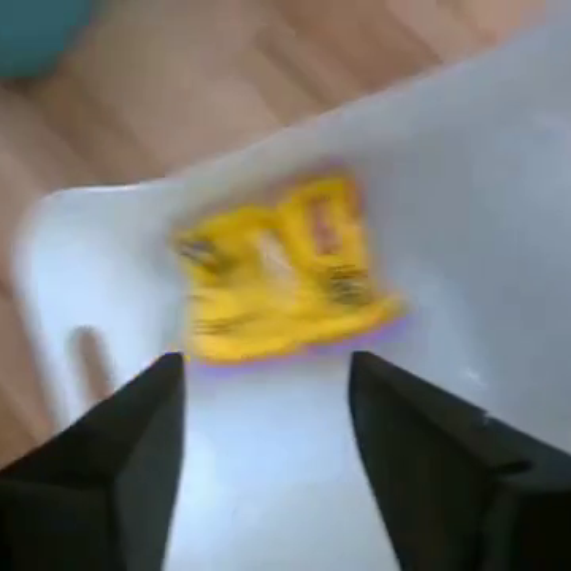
> Left or right of the gripper: the teal bin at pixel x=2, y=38?
Options: left | right
left
> For the gripper to line up with the teal bin, what vertical move in the end effector's frame is needed?
Options: down by 0.078 metres | up by 0.078 metres
up by 0.078 metres
